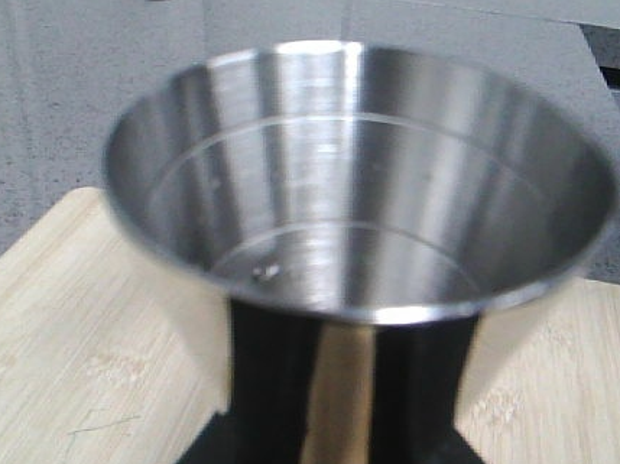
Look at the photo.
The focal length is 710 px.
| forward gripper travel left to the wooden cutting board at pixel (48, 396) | 9.2 centimetres |
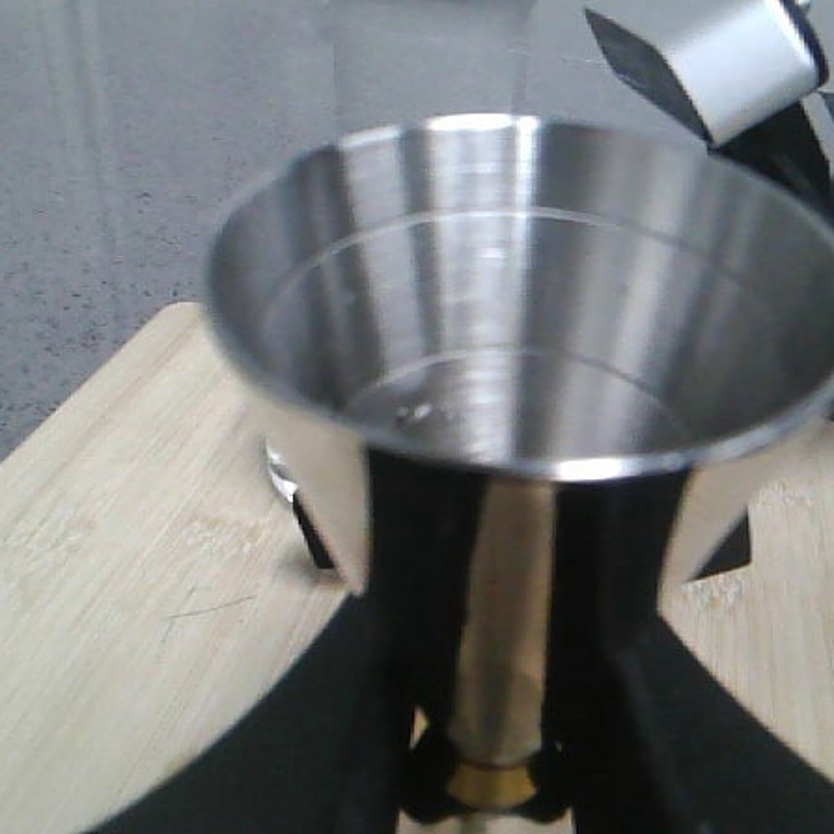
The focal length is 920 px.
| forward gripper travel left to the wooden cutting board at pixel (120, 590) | 8.6 centimetres |
